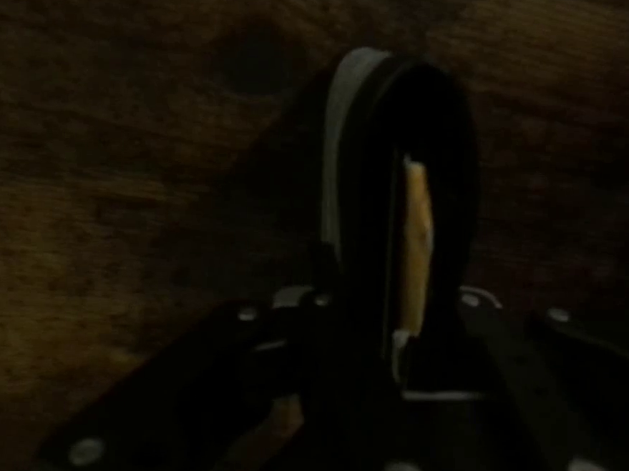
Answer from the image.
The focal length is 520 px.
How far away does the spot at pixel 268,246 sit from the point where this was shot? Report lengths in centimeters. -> Somewhere near 20.3 centimeters.
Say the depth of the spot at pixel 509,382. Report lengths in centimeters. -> Depth: 9.4 centimeters.
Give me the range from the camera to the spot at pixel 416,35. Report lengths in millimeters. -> The depth is 186 millimeters.
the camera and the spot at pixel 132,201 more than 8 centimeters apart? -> Yes
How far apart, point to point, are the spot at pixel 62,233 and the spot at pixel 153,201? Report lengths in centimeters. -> It's about 3.6 centimeters.
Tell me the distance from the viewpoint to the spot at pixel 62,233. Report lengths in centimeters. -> The spot at pixel 62,233 sits about 18.7 centimeters away.
